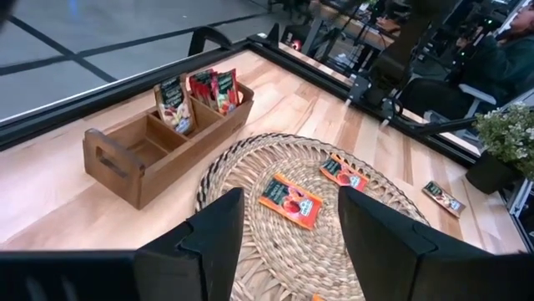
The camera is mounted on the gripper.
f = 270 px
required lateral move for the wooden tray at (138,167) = left
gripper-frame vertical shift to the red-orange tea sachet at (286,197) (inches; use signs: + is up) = -4.9
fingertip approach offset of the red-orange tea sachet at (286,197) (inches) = 8.8
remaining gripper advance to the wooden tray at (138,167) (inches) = 5.3
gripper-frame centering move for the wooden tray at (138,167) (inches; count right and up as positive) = (-5.2, -1.7)
